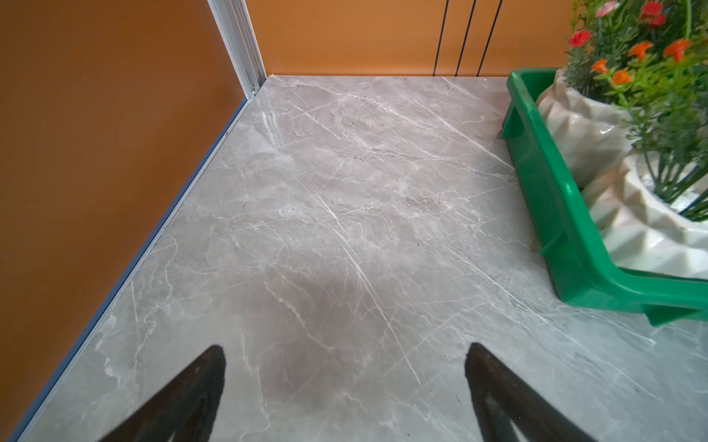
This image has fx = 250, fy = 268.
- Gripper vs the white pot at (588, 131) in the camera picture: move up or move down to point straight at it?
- up
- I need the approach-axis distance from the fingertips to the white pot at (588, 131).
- 0.154 metres
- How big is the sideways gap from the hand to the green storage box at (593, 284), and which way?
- 0.150 metres to the right
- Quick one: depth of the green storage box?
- 0.150 metres
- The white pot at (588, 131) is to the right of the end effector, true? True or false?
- true
